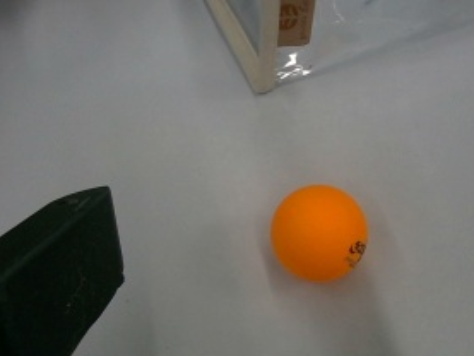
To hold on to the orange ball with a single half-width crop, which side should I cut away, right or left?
Left
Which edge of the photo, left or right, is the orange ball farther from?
Left
